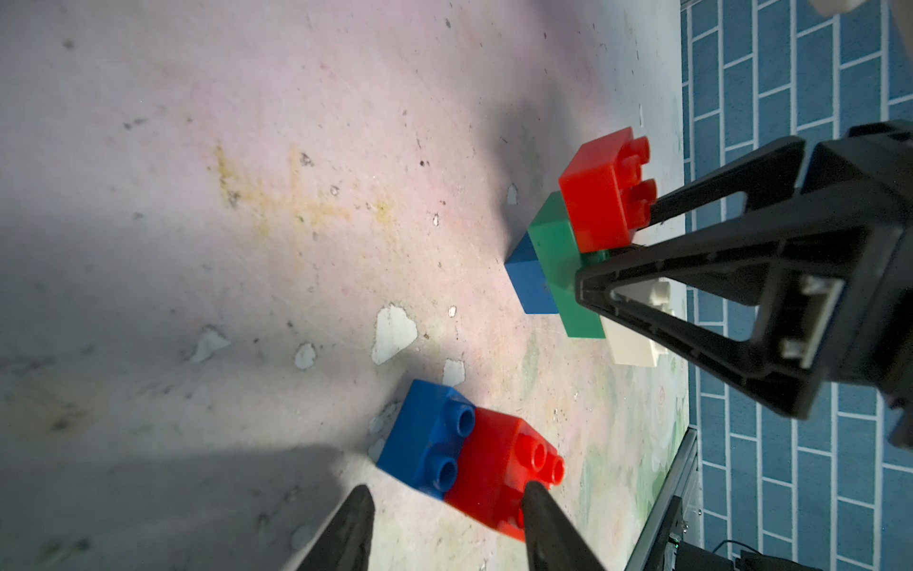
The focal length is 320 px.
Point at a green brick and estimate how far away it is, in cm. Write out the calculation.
Location: (549, 229)
Opposite edges: (545, 276), (583, 264)
Size in the image = √((583 − 545)² + (276 − 264)²) = 40 px
Actual size ≈ 1.7 cm
Distance from the camera = focal length × actual size / size in the image = 320 × 1.7 / 40 = 13.6 cm
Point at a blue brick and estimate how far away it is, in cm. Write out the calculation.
Location: (435, 421)
Opposite edges: (395, 421), (461, 450)
Size in the image = √((461 − 395)² + (450 − 421)²) = 72 px
Actual size ≈ 2.4 cm
Distance from the camera = focal length × actual size / size in the image = 320 × 2.4 / 72 = 10.7 cm
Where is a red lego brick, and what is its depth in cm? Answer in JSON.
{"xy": [509, 457], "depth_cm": 9.6}
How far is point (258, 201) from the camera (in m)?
0.081
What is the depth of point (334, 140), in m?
0.094
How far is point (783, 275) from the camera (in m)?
0.096
